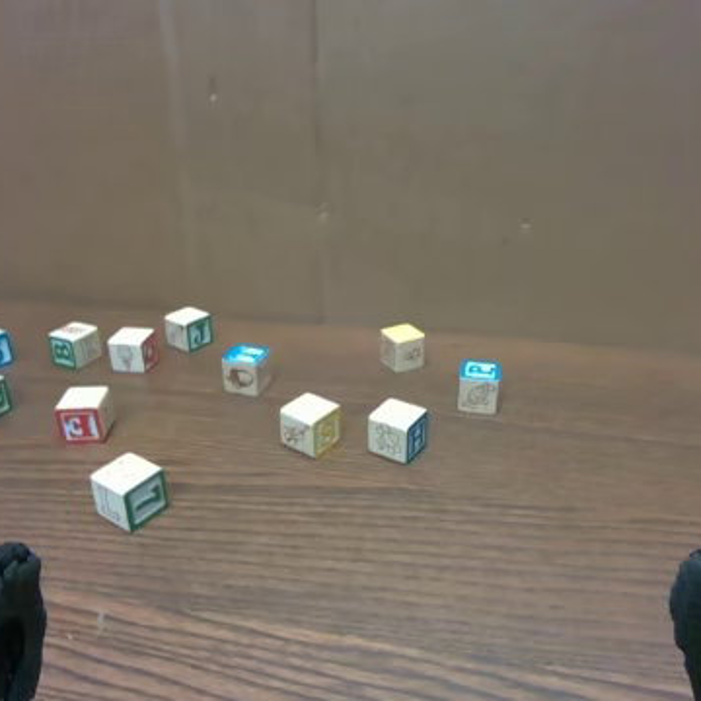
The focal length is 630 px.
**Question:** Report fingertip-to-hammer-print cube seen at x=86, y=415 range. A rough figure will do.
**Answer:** The separation between the fingertips and the hammer-print cube seen at x=86, y=415 measures 16 inches.

